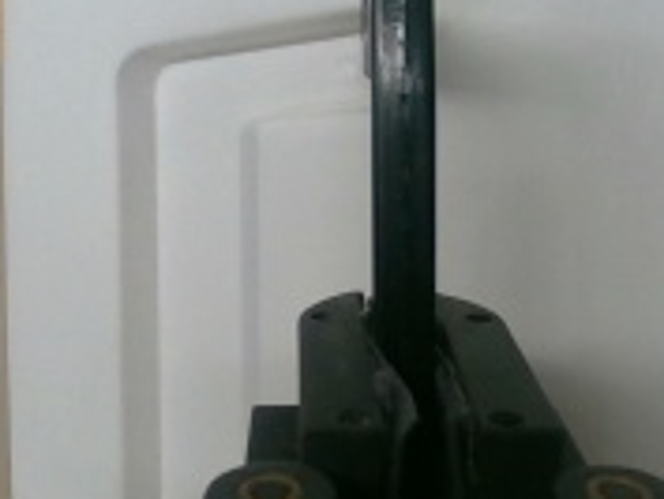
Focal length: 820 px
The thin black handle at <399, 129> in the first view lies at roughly 9.1 centimeters from the camera.
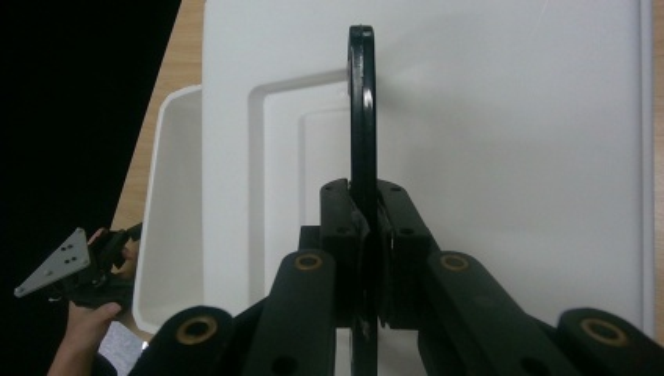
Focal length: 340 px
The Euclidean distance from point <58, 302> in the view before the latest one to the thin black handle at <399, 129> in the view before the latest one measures 15.2 centimeters.
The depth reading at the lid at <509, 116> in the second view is 14.2 centimeters.
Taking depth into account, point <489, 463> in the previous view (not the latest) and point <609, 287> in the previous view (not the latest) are 10.3 centimeters apart.
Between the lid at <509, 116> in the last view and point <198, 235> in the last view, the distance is 37.2 centimeters.
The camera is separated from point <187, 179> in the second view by 40.5 centimeters.
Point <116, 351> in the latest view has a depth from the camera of 51.8 centimeters.
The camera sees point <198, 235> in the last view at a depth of 41.5 centimeters.
